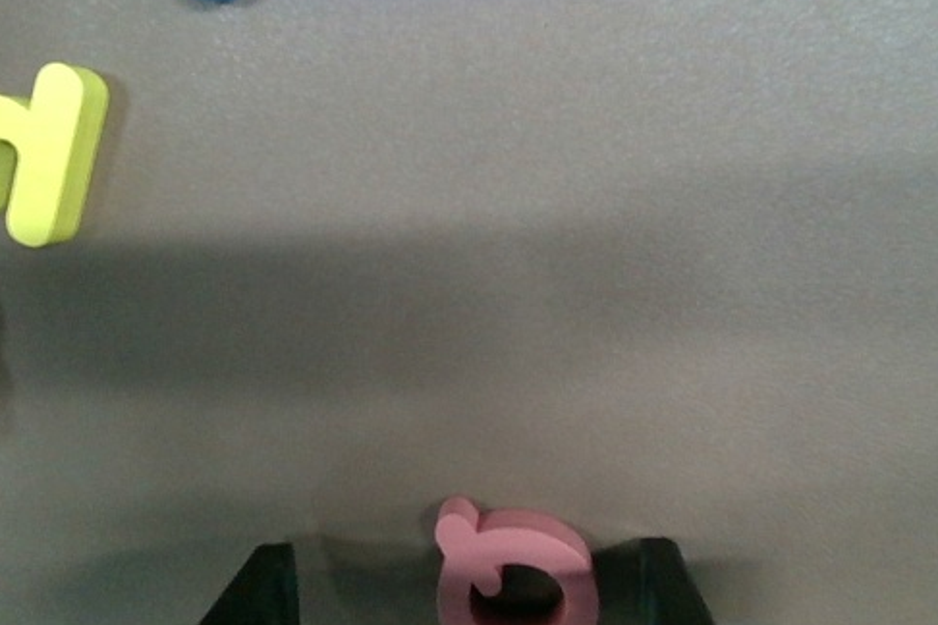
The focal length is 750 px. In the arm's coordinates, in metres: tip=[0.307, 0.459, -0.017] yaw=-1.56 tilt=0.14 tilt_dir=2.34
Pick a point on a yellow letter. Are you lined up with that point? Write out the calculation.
Yellow letter: at (20, 155)
Where the gripper would land: (466, 566)
Offset right in the picture: about -0.075 m
Offset up in the picture: about 0.090 m
Picture right, in the arm's axes = (cos(yaw), sin(yaw)) = (cos(-1.56), sin(-1.56)) = (0.011, -1.000)
Picture up, in the arm's axes = (-sin(yaw), cos(yaw)) = (1.000, 0.011)
Move = offset right * picture right + offset up * picture up = -0.075 * (0.011, -1.000) + 0.090 * (1.000, 0.011) = (0.089, 0.076) m
Target = tip + move = (0.307, 0.459) + (0.089, 0.076) = (0.396, 0.535) m
Length of the move = sqrt(0.089^2 + 0.076^2) = 0.117 m
Lined up (within 0.02 m)? 0.117 >= 0.02, so no
